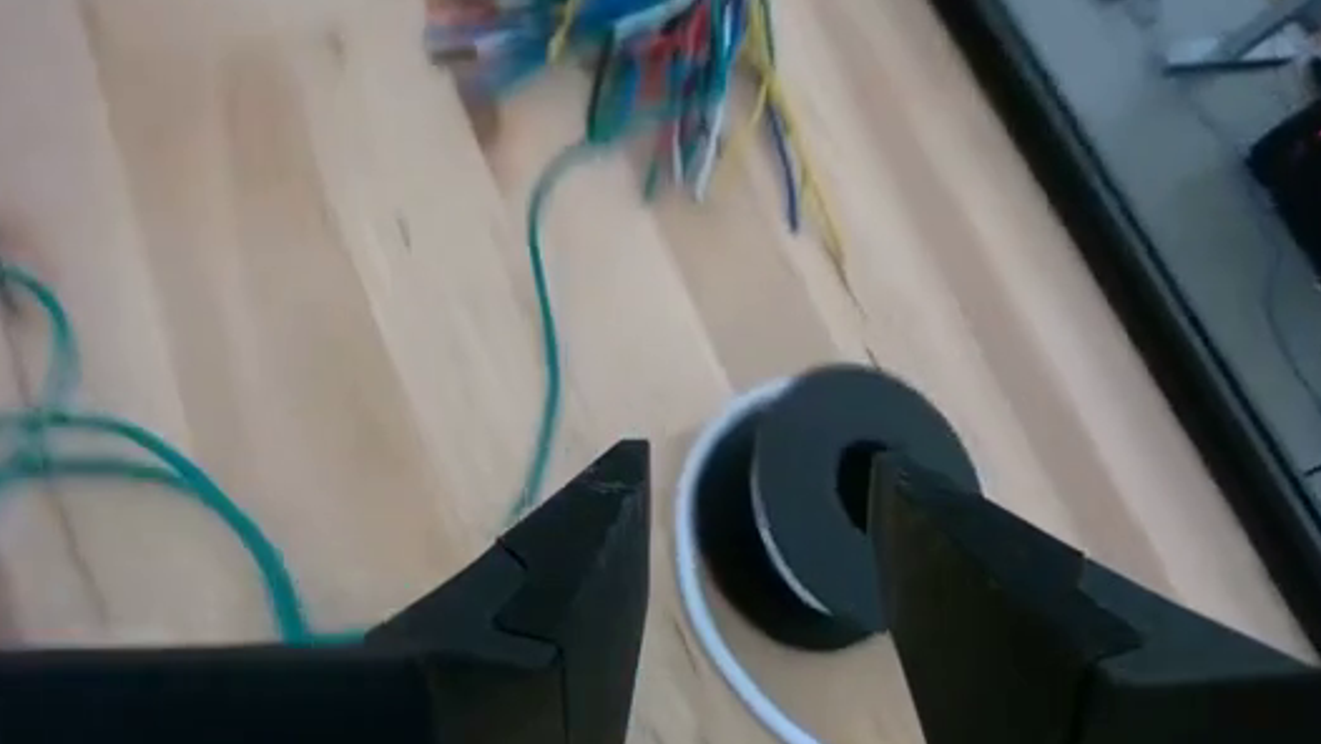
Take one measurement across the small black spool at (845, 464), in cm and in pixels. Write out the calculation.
Real span ~ 7.2 cm
Edges: (748, 616), (898, 381)
Span in pixels = sqrt((898 - 748)**2 + (616 - 381)**2) = 279 px
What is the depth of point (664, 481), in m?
0.214
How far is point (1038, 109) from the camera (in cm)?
33.2
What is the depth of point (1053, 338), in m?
0.302
